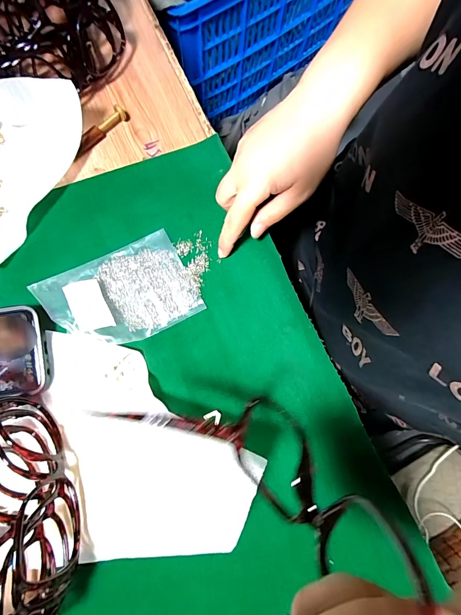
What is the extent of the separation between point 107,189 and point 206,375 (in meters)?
0.215

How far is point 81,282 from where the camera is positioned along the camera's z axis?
0.279 meters

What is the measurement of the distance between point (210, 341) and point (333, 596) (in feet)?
0.693

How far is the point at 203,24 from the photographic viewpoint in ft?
1.949

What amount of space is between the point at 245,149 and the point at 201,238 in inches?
3.64

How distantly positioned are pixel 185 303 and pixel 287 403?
0.436ft

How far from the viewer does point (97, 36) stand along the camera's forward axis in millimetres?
358

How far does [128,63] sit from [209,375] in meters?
0.364

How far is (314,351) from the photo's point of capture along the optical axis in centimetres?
29.1

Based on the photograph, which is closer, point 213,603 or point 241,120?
point 213,603

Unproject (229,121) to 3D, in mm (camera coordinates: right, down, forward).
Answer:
(-3, -498, 847)

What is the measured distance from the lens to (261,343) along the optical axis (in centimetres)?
29.4

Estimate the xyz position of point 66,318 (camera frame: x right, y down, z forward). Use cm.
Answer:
(-14.6, 1.0, 27.2)

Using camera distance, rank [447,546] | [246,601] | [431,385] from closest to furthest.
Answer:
1. [431,385]
2. [246,601]
3. [447,546]

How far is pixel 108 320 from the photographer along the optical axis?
0.286m

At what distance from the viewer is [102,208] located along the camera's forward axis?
0.316m

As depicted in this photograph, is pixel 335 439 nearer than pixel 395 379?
No

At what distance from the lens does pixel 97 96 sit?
346mm

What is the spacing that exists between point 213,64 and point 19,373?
74.1 centimetres

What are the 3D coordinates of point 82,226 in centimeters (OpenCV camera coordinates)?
(-14.9, -8.1, 31.0)

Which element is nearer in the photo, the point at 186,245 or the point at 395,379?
the point at 395,379

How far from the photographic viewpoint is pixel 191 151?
13.19 inches

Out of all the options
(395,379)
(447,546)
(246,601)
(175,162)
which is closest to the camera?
(395,379)
